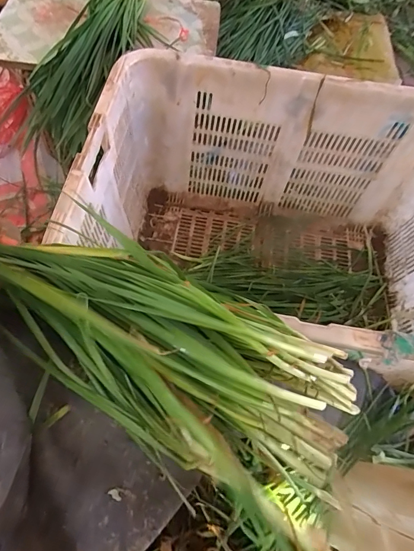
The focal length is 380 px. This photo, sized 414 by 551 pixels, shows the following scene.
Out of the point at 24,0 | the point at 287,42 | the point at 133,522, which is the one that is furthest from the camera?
the point at 287,42

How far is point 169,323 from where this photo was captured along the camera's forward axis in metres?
0.329

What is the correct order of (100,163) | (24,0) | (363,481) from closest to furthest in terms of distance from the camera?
(363,481) < (100,163) < (24,0)

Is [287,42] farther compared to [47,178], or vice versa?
[287,42]

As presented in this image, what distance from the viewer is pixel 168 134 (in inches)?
30.54

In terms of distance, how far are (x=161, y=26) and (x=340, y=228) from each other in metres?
0.625

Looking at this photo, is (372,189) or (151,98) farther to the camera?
(372,189)

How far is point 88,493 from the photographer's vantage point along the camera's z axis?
1.160 feet

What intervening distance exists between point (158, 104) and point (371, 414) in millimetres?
640

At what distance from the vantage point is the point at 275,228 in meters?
0.923

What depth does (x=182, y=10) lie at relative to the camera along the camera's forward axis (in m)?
0.816

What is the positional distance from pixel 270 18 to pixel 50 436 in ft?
4.241

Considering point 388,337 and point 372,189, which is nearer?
point 388,337

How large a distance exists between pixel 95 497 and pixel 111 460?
0.109 feet

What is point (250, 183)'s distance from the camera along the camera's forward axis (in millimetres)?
893

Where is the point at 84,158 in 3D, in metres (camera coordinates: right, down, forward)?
(-0.175, -0.168, 0.515)

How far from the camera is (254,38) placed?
115.3 centimetres

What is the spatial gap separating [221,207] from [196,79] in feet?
1.143

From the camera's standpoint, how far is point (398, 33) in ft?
4.391

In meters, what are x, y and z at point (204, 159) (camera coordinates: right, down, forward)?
(-0.007, -0.266, 0.838)

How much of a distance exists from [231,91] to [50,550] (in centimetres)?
69.4

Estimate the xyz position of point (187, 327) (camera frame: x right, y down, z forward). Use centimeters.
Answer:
(-1.8, 4.5, 33.7)

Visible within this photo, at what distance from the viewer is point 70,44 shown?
2.319 feet
